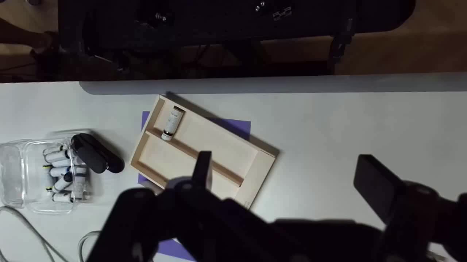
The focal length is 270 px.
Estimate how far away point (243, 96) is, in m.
0.56
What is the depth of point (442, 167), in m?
0.48
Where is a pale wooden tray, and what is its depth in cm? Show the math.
Position in the image: (164, 159)
Endpoints: (142, 131), (257, 192)
Span in pixels = sqrt((257 - 142)^2 + (192 - 131)^2) = 130 px
Physical span: about 29.0 cm
Distance = focal length * physical span / span in pixels = 270 * 29.0 / 130 = 60.2 cm
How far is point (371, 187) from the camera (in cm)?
14.3
